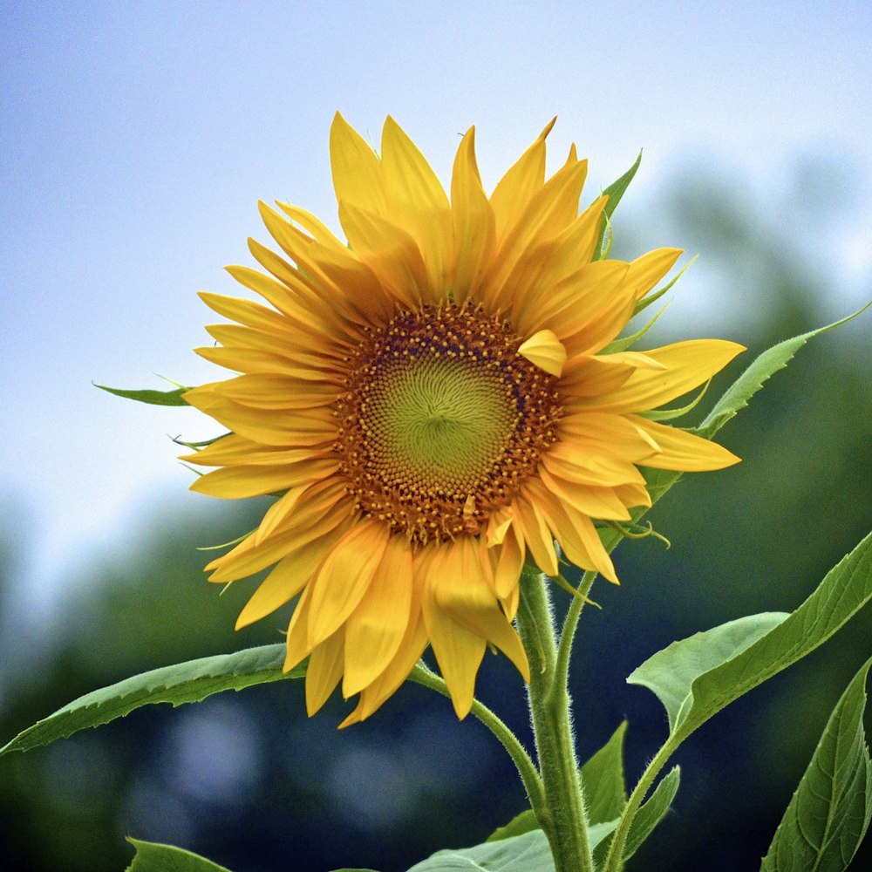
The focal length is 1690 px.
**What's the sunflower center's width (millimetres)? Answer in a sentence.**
The real width of the sunflower center is roughly 74 millimeters.

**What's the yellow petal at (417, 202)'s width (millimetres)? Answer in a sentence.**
The real width of the yellow petal at (417, 202) is roughly 18 millimeters.

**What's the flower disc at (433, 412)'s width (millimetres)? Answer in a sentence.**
The real width of the flower disc at (433, 412) is roughly 190 millimeters.

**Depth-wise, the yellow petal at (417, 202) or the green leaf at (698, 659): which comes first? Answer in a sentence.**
Looking at the yellow petal at (417, 202) and the green leaf at (698, 659), what sits nearer the lens is the yellow petal.

